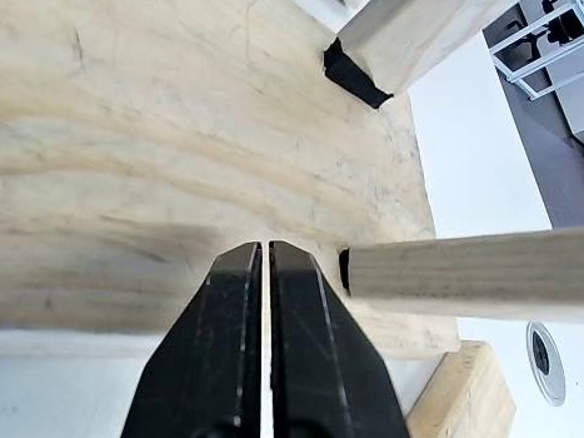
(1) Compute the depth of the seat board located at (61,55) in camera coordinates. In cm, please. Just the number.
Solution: 9.8
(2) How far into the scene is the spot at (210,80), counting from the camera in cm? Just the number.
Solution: 12.8
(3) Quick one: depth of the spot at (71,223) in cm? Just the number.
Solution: 8.7
